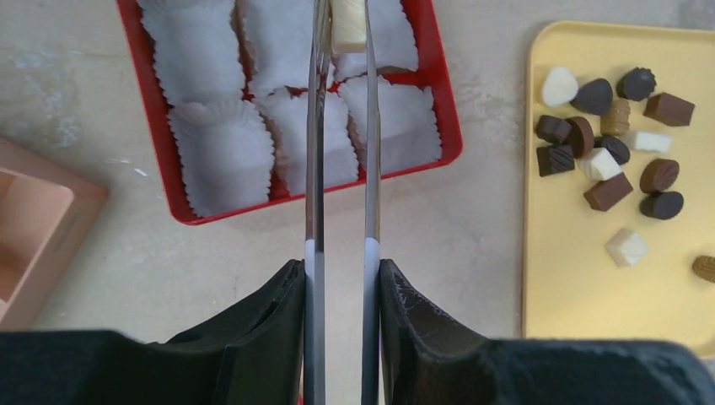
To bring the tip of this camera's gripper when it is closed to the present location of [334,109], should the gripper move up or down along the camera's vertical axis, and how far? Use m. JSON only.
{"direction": "up", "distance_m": 0.099}

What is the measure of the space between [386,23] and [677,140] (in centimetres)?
29.8

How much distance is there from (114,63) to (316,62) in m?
0.212

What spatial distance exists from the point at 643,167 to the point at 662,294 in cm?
12.4

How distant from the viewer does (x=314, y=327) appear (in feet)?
0.375

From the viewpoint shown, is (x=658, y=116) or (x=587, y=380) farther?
(x=658, y=116)

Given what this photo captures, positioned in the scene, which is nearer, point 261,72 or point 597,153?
point 261,72

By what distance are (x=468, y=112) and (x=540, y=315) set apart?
0.195 meters

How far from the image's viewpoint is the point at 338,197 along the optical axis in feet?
0.988

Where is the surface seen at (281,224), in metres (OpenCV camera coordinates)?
(-0.067, 0.015, 0.296)

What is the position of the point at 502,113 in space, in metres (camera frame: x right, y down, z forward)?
(0.124, -0.082, 0.319)

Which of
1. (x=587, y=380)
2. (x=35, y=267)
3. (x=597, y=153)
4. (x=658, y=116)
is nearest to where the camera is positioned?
(x=587, y=380)

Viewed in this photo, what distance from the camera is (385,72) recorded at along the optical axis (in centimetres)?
28.9

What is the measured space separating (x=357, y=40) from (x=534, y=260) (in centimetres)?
26.6

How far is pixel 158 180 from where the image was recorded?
0.280m

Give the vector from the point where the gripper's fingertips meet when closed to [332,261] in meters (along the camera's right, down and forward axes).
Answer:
(-0.018, 0.022, 0.154)

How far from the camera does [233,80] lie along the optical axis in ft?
0.876

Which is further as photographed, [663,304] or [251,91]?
[663,304]

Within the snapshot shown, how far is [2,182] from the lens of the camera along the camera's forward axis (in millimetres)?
255

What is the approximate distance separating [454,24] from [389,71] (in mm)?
78

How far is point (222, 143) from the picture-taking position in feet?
0.894

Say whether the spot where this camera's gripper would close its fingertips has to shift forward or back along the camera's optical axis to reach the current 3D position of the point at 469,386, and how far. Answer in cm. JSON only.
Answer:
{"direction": "back", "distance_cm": 11.7}

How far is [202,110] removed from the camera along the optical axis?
261 millimetres

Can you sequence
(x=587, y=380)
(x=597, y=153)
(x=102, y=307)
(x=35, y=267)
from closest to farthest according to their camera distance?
(x=587, y=380), (x=35, y=267), (x=102, y=307), (x=597, y=153)

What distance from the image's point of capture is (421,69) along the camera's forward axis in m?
0.291

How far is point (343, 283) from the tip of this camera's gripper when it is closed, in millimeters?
162

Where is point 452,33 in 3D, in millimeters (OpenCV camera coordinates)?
(77, -148, 310)
